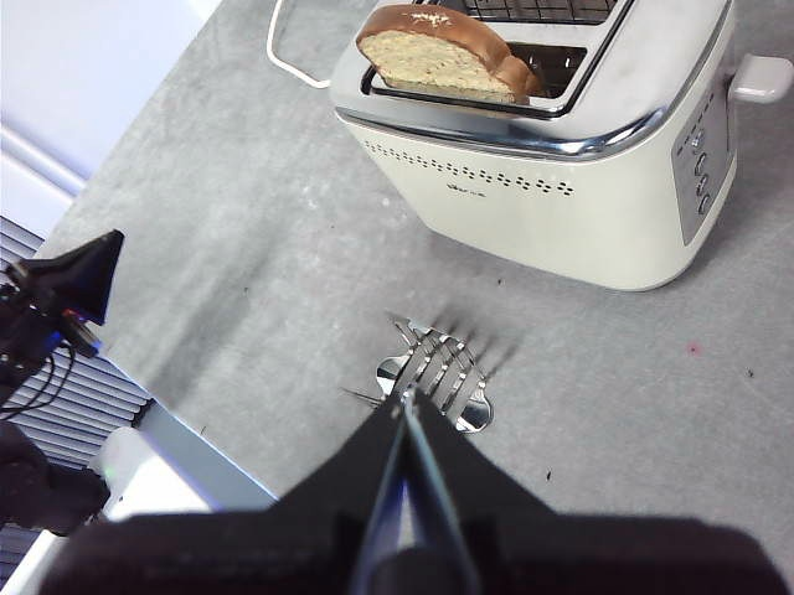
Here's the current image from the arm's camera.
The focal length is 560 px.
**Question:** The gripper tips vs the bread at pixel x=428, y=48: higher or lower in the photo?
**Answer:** lower

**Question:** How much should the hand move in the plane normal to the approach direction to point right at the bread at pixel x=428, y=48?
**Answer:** right 1.2 cm, up 8.8 cm

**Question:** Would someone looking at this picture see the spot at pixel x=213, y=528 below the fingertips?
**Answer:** yes

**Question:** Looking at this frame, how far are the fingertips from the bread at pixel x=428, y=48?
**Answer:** 25.9 cm

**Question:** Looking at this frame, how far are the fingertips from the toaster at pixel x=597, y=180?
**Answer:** 22.3 cm

